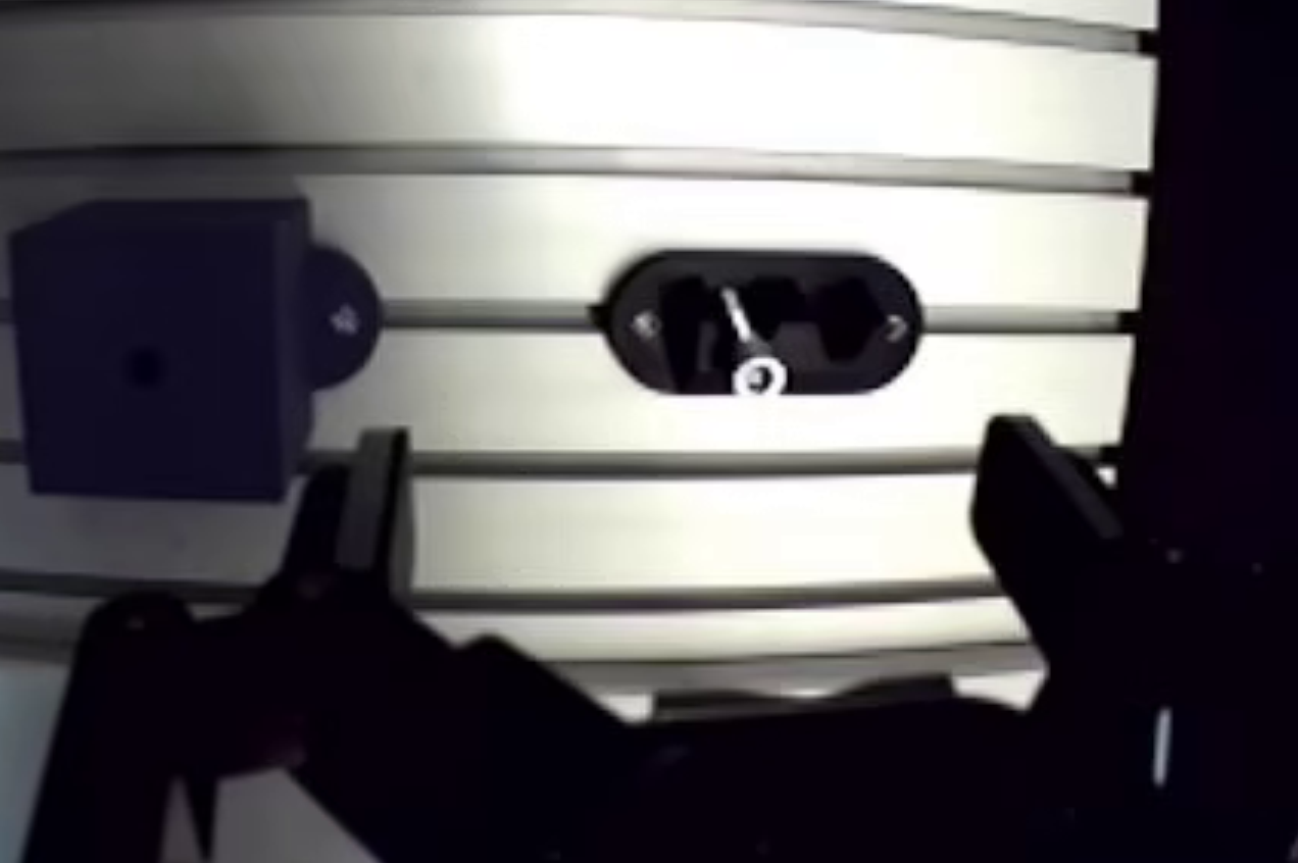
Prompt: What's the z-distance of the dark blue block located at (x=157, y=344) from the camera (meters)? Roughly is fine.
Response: Around 0.30 meters

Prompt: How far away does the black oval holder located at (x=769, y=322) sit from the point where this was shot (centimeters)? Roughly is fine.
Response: Around 34 centimeters

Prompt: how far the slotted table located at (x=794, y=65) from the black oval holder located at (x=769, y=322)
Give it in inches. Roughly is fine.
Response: Around 3 inches

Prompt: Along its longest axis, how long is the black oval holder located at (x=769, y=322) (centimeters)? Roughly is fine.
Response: Around 11 centimeters

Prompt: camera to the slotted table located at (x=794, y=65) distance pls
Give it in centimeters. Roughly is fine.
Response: Around 36 centimeters

